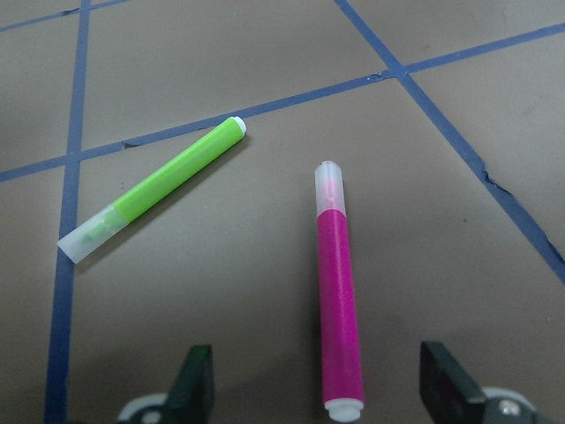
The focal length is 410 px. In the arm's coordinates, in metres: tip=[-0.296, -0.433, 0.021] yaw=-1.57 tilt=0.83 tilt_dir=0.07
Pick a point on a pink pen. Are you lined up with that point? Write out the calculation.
Pink pen: at (342, 382)
Where the gripper would land, going straight down: (317, 379)
Error right in the picture: about 0.010 m
Error up in the picture: about -0.006 m
Picture right, in the arm's axes = (cos(yaw), sin(yaw)) = (cos(-1.57), sin(-1.57)) = (0.001, -1.000)
Picture up, in the arm's axes = (-sin(yaw), cos(yaw)) = (1.000, 0.001)
Move = error right * picture right + error up * picture up = 0.010 * (0.001, -1.000) + (-0.006) * (1.000, 0.001) = (-0.006, -0.010) m
Goal = tip + move = (-0.296, -0.433) + (-0.006, -0.010) = (-0.302, -0.443) m
Distance to move = sqrt((-0.006)^2 + (-0.010)^2) = 0.012 m
Lined up (within 0.02 m)? 0.012 < 0.02, so yes
